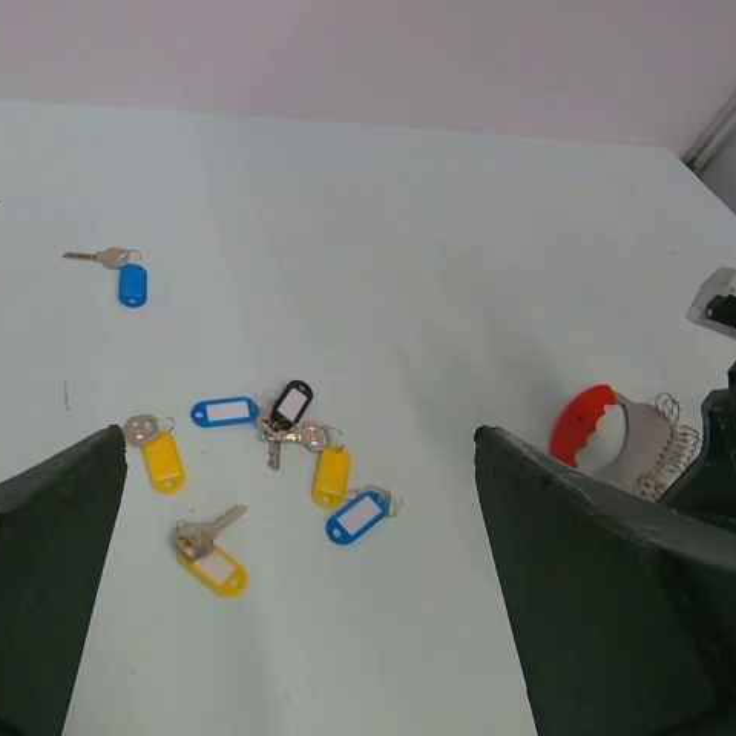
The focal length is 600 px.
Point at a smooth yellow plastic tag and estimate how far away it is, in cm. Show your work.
Location: (335, 459)
Edge pixels: (326, 508), (337, 447)
Size in pixels = sqrt((337 - 326)**2 + (508 - 447)**2) = 62 px
Physical size ~ 4.4 cm
Distance from the camera = focal length * physical size / size in pixels = 600 * 4.4 / 62 = 42.6 cm
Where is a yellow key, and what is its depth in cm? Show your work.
Location: (164, 466)
Edge pixels: (155, 439), (173, 493)
Size in pixels = sqrt((173 - 155)**2 + (493 - 439)**2) = 57 px
Physical size ~ 4.0 cm
Distance from the camera = focal length * physical size / size in pixels = 600 * 4.0 / 57 = 42.1 cm
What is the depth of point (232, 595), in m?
0.358
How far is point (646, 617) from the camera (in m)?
0.076
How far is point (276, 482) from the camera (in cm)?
41.2
